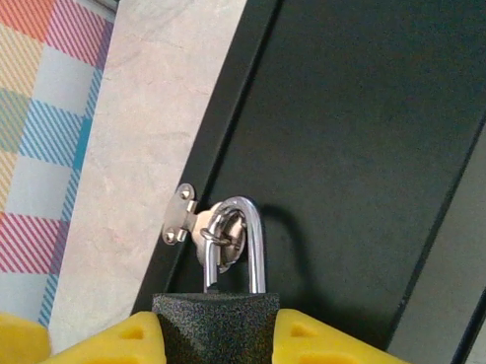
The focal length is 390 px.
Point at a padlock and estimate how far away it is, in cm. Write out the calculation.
Location: (218, 334)
Opposite edges: (152, 309), (278, 309)
Span in pixels = 278 - 152 = 126 px
Actual span ~ 2.7 cm
Distance from the camera = focal length * actual span / span in pixels = 390 * 2.7 / 126 = 8.4 cm
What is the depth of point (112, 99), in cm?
55.8
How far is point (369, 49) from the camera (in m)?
0.109
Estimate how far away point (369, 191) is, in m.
0.098
